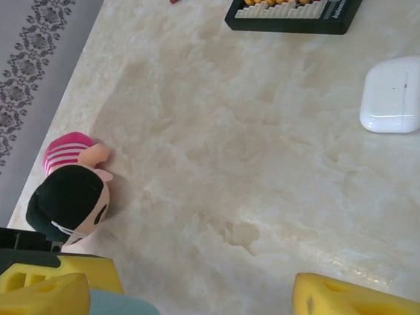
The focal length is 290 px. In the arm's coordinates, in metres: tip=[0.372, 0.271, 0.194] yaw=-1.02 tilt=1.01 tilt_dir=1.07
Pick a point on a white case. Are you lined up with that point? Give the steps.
White case: at (394, 92)
Where the gripper would land if it went straight down: (333, 289)
Gap right in the picture ≈ 0.073 m
Gap up in the picture ≈ 0.136 m
Picture right, in the arm's axes = (cos(yaw), sin(yaw)) = (cos(-1.02), sin(-1.02)) = (0.523, -0.852)
Picture up, in the arm's axes = (-sin(yaw), cos(yaw)) = (0.852, 0.523)
Move = gap right × picture right + gap up × picture up = 0.073 × (0.523, -0.852) + 0.136 × (0.852, 0.523) = (0.154, 0.009) m
Goal = tip + move = (0.372, 0.271) + (0.154, 0.009) = (0.526, 0.280) m
Length of the move = √(0.154² + 0.009²) = 0.154 m
Lined up (within 0.02 m)? 0.154 ≥ 0.02, so no
